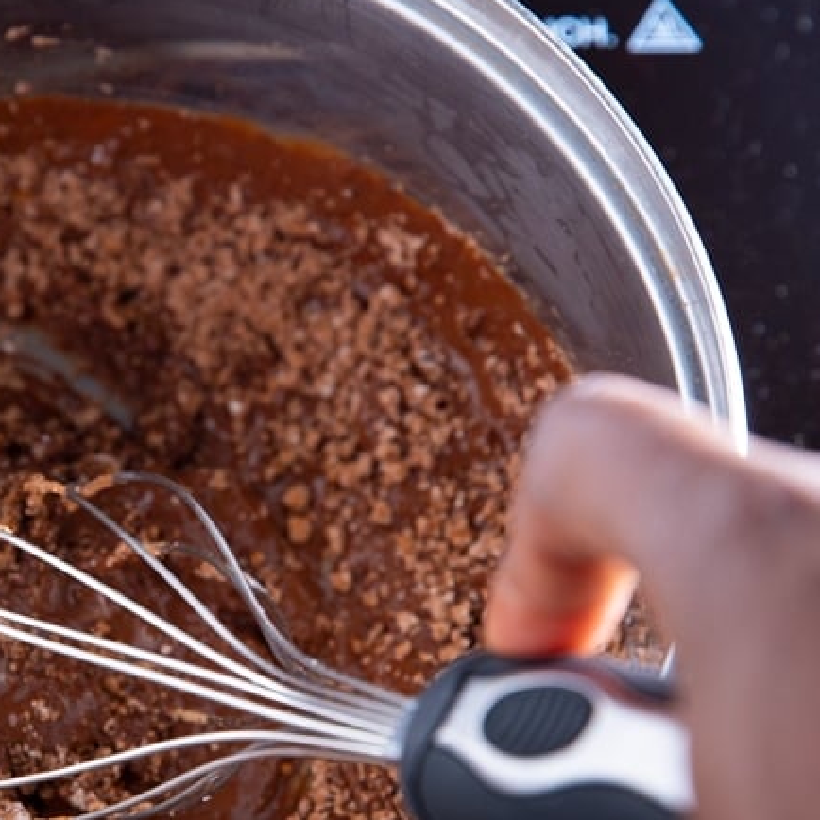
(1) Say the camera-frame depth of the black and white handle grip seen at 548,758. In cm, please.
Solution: I'd estimate 37.8 cm.
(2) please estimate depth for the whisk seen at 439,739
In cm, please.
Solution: The camera is 39.4 cm from the whisk seen at 439,739.
